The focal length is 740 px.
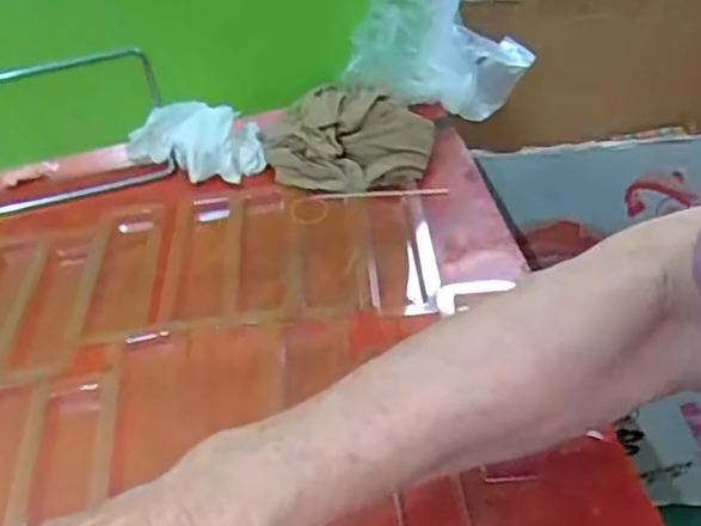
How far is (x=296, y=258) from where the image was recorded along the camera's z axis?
1.596 ft

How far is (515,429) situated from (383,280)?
17.9cm

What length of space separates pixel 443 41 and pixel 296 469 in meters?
0.400

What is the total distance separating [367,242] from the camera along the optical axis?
47.9 cm

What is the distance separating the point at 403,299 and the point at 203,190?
0.195 m

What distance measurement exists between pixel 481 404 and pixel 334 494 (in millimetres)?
63

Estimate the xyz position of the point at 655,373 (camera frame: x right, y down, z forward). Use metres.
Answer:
(0.122, 0.044, 0.298)

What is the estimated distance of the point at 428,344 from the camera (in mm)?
297

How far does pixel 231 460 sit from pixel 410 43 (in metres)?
0.377

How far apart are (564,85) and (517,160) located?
52.5 cm

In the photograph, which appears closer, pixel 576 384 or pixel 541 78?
pixel 576 384

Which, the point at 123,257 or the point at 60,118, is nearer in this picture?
the point at 123,257

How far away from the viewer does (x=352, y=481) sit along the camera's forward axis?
267mm

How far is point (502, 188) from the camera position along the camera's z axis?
692 mm

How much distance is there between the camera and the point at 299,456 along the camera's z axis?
0.873 ft

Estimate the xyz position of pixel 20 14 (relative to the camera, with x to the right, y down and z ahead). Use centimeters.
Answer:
(-32.8, -24.7, 74.0)

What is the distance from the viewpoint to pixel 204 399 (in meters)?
0.393

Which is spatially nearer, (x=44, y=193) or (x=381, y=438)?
(x=381, y=438)

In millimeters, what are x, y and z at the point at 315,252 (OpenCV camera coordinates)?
(-23, -7, 489)

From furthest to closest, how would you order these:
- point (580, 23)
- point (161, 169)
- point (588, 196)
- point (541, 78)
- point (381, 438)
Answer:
point (541, 78) → point (580, 23) → point (588, 196) → point (161, 169) → point (381, 438)

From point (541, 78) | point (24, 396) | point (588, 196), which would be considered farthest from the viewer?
point (541, 78)

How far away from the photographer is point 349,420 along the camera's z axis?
275mm

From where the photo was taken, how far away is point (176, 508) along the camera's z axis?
0.844ft
